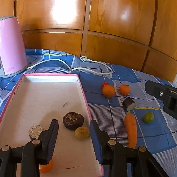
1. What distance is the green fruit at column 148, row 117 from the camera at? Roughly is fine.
0.24 metres
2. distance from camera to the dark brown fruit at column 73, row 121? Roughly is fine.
0.19 metres
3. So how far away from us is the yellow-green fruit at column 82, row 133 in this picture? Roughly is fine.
0.17 metres
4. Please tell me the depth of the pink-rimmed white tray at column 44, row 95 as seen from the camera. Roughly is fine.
0.26 metres
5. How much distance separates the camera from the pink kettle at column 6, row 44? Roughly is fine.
0.25 metres
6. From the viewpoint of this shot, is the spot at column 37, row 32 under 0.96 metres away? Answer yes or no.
yes
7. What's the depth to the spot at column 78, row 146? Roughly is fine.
0.17 metres
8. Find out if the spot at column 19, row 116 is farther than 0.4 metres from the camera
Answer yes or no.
no
